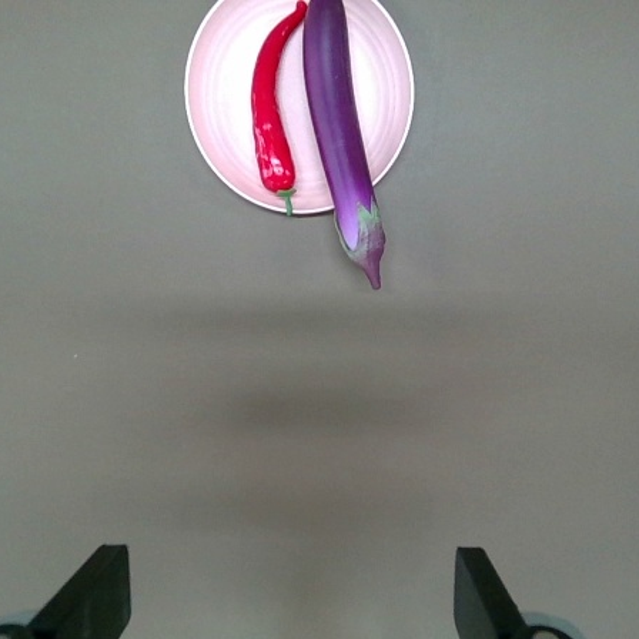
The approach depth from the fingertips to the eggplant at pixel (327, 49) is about 30.0 centimeters.
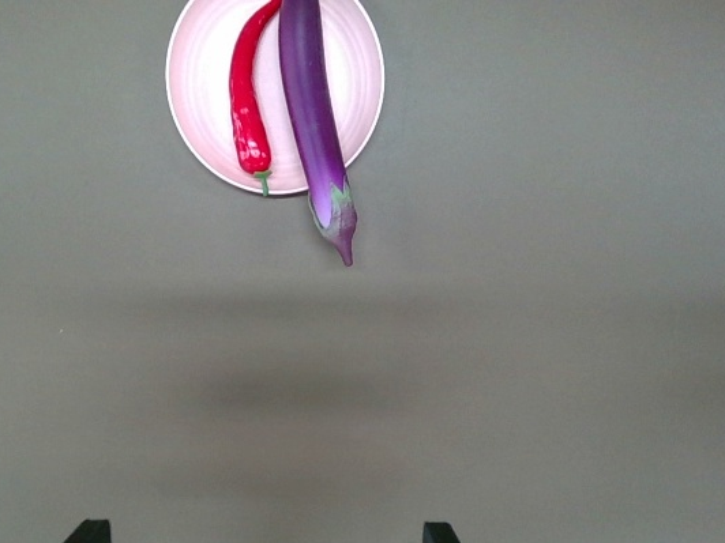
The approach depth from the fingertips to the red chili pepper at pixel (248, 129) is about 33.7 centimeters.
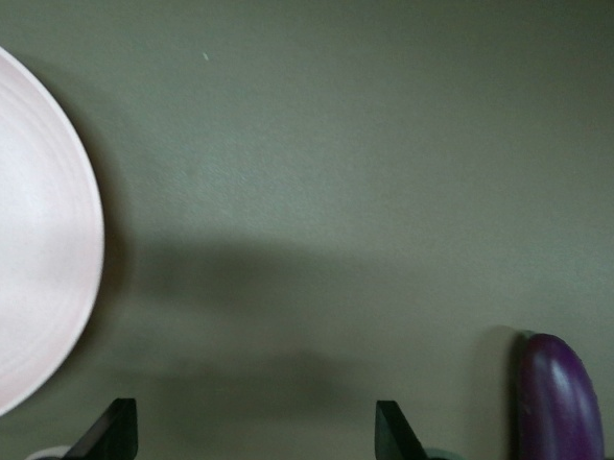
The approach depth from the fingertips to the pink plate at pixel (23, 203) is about 4.0 centimeters.
